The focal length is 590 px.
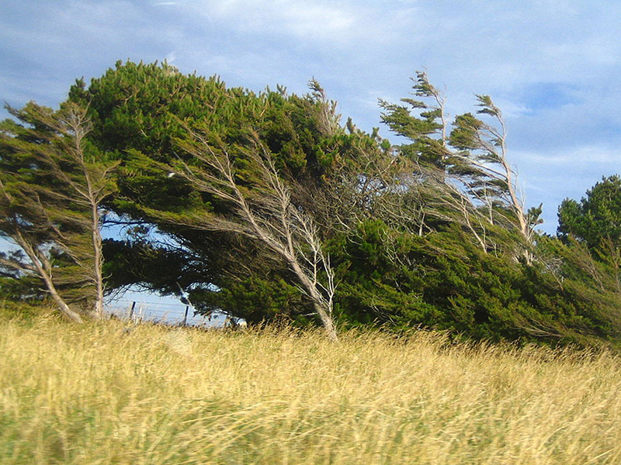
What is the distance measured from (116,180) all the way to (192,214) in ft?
11.4

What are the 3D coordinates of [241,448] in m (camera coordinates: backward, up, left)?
(-3.60, -1.31, 0.42)

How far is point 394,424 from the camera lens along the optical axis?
166 inches

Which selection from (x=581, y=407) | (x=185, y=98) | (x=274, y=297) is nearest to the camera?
(x=581, y=407)

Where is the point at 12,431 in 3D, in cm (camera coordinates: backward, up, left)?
(-347, -116, 174)

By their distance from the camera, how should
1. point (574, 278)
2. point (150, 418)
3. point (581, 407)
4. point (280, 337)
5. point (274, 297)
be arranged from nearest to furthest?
point (150, 418)
point (581, 407)
point (280, 337)
point (574, 278)
point (274, 297)

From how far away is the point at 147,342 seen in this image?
794cm

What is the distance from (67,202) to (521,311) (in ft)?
43.6

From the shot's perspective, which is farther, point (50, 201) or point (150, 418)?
point (50, 201)

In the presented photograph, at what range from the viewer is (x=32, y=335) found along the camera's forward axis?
7.87 metres

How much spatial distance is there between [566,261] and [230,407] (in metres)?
12.3

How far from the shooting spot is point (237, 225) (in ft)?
55.7

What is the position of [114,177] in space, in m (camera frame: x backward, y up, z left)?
(-18.59, 1.74, 6.13)

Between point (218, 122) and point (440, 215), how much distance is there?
8067 millimetres

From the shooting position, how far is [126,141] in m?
20.0

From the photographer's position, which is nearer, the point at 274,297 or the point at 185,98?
the point at 274,297

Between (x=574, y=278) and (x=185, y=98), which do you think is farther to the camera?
(x=185, y=98)

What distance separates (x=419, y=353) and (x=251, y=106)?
1386 cm

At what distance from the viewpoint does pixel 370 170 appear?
19.0 meters

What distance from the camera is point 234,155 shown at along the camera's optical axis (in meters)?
18.6

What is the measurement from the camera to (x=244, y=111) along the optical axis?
68.2ft

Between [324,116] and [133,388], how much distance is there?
15.8 m

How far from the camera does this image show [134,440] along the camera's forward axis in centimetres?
338
